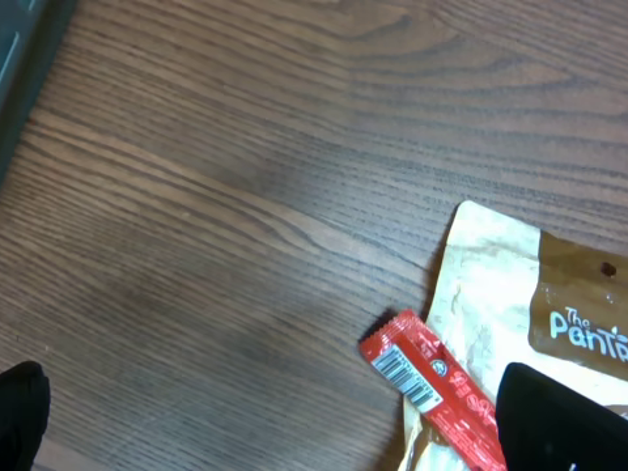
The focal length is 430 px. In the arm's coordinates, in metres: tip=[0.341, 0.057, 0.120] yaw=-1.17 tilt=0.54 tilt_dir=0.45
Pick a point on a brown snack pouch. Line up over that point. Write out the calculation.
Brown snack pouch: at (567, 308)
Going straight down, the gripper lands at: (272, 321)
Gap right in the picture ≈ 0.140 m
Gap up in the picture ≈ 0.010 m
Picture right, in the arm's axes = (cos(yaw), sin(yaw)) = (cos(-1.17), sin(-1.17)) = (0.390, -0.921)
Picture up, in the arm's axes = (-sin(yaw), cos(yaw)) = (0.921, 0.390)
Move = gap right × picture right + gap up × picture up = 0.140 × (0.390, -0.921) + 0.010 × (0.921, 0.390) = (0.064, -0.125) m
Target = tip + move = (0.341, 0.057) + (0.064, -0.125) = (0.405, -0.068) m
Distance to move = √(0.064² + (-0.125)²) = 0.140 m
Already lined up (within 0.02 m)? 0.140 ≥ 0.02, so no
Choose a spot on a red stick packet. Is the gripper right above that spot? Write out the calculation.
Red stick packet: at (403, 351)
Going straight down, the gripper lands at: (272, 321)
Gap right in the picture ≈ 0.064 m
Gap up in the picture ≈ -0.012 m
Picture right, in the arm's axes = (cos(yaw), sin(yaw)) = (cos(-1.17), sin(-1.17)) = (0.390, -0.921)
Picture up, in the arm's axes = (-sin(yaw), cos(yaw)) = (0.921, 0.390)
Move = gap right × picture right + gap up × picture up = 0.064 × (0.390, -0.921) + (-0.012) × (0.921, 0.390) = (0.014, -0.064) m
Target = tip + move = (0.341, 0.057) + (0.014, -0.064) = (0.355, -0.007) m
Distance to move = √(0.014² + (-0.064)²) = 0.066 m
Lined up (within 0.02 m)? 0.066 ≥ 0.02, so no
